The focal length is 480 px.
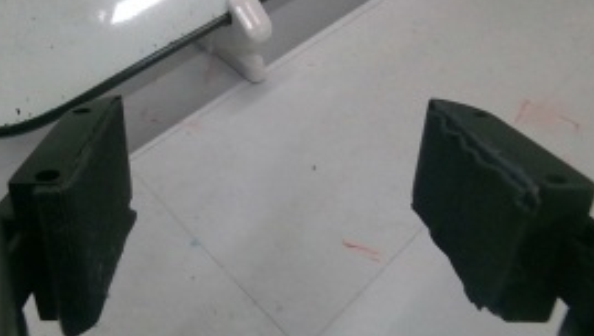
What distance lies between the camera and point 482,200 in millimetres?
91

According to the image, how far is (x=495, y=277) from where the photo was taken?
0.290ft

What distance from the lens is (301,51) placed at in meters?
0.227

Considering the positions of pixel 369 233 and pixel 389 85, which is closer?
pixel 369 233

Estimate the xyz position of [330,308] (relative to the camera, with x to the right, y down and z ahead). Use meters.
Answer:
(0.010, 0.046, 0.157)

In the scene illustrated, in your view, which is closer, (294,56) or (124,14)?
(124,14)

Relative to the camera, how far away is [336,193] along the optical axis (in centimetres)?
18.4

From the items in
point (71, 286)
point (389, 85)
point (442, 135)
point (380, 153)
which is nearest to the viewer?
point (71, 286)

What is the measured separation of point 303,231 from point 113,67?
0.088 m

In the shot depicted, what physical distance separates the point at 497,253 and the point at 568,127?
0.162 m

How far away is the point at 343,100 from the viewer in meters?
0.213

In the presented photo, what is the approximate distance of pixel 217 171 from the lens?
0.181 metres

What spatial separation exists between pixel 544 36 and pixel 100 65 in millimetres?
220

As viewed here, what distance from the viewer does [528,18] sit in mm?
267

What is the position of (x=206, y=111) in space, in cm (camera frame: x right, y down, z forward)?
(-3.8, -2.3, 19.8)

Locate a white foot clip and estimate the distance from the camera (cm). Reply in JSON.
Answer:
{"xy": [250, 18], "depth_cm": 18.6}

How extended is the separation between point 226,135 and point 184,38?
41mm

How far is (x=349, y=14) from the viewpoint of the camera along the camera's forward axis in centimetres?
24.9
